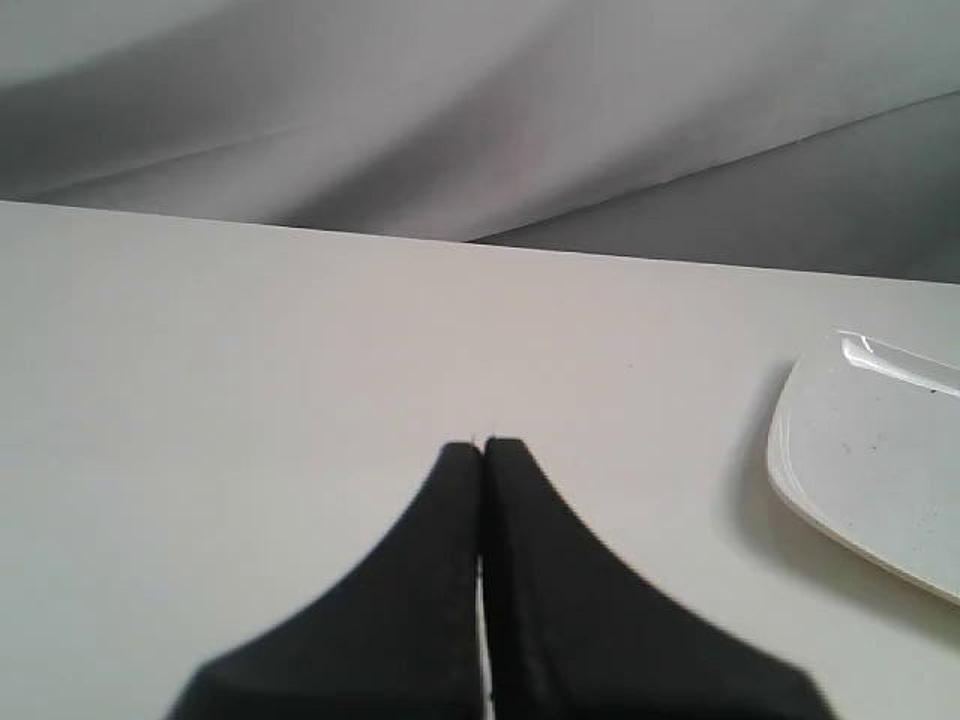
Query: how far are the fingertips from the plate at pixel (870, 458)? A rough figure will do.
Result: 0.41 m
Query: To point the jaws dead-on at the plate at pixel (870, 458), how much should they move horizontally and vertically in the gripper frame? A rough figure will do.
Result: 0.24 m right / 0.16 m down
